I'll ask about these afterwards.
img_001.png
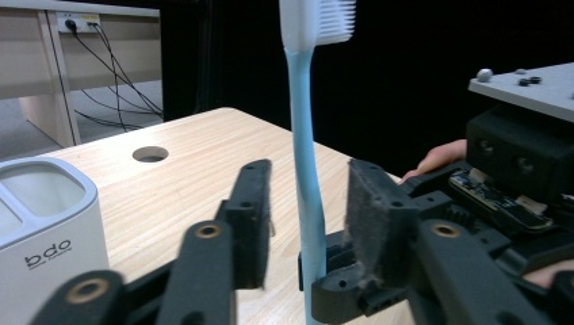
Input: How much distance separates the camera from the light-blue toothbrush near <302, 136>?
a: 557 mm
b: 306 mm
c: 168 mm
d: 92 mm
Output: d
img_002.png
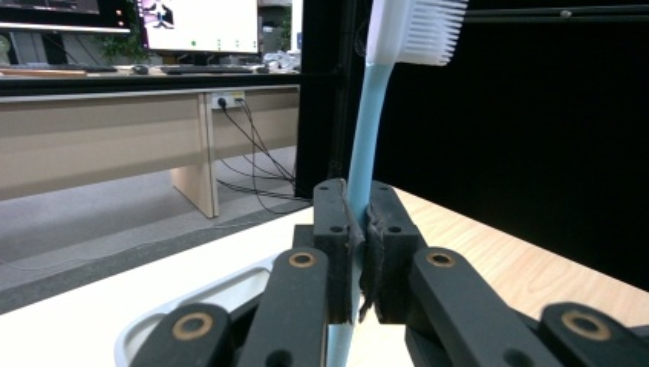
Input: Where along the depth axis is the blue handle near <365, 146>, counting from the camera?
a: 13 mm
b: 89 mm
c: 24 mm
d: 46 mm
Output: b
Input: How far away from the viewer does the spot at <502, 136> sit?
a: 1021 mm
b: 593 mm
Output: a
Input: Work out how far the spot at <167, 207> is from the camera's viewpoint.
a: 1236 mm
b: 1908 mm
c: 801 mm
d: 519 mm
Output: b
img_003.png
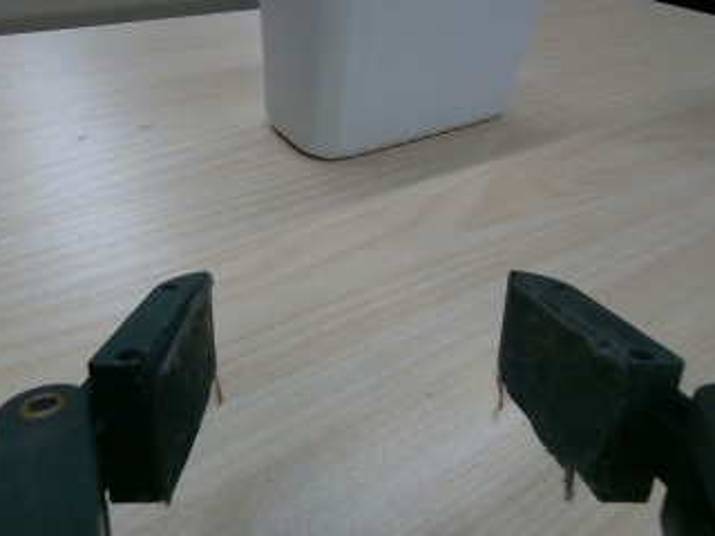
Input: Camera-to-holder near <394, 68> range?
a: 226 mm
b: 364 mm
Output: a
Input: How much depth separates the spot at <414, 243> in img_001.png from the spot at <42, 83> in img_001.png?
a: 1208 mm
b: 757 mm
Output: a
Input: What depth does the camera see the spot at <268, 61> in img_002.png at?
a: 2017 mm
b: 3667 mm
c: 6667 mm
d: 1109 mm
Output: a
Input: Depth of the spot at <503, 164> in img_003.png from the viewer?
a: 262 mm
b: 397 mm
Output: a
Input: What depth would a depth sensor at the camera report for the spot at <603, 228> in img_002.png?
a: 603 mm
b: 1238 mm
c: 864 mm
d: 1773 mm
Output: c
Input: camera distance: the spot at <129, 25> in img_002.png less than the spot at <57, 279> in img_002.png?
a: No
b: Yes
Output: a
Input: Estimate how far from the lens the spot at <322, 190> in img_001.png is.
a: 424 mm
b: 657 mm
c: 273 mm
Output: a
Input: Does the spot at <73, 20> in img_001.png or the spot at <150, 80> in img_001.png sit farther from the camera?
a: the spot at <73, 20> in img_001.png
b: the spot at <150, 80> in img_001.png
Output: b
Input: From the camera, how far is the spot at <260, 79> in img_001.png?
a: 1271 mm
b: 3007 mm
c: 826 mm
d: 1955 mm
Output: a
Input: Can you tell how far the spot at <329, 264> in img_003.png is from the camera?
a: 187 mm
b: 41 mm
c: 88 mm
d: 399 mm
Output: a
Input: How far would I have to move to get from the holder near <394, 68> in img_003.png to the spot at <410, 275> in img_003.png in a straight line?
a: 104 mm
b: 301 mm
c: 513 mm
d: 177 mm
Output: a
